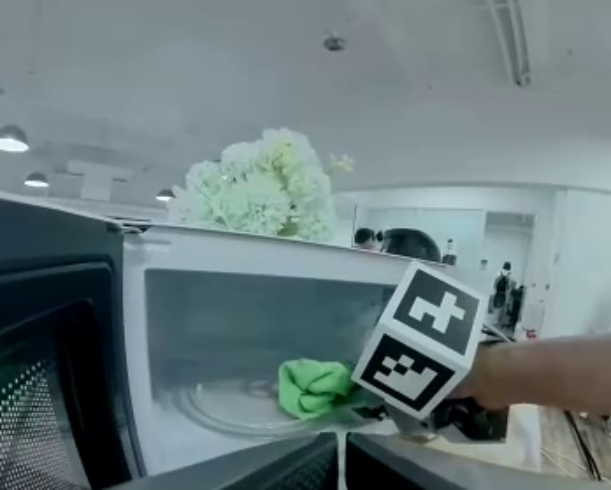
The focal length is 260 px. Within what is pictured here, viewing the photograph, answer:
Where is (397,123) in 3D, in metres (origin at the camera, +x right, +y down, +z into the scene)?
(1.181, -1.656, 3.366)

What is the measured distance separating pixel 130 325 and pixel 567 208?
3.65m

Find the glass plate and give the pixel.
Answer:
[215, 406]

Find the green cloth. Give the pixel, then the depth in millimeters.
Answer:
(316,387), 250 millimeters

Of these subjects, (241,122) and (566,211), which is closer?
(566,211)

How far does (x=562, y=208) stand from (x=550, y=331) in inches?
56.93

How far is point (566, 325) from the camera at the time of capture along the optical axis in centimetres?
203.8

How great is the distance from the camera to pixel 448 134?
2958mm

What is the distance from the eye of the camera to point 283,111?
4034mm

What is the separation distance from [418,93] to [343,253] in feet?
12.64

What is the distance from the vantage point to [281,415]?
27.4 centimetres

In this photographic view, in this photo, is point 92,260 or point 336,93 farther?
point 336,93

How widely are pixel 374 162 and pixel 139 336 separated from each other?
12.413 ft

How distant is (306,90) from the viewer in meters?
3.61

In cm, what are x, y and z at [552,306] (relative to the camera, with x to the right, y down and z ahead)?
(292.6, 60.4, 232.1)

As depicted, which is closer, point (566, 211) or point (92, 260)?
point (92, 260)

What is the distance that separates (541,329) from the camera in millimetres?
2366

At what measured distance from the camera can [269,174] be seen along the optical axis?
0.26m

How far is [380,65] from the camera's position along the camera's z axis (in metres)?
3.05
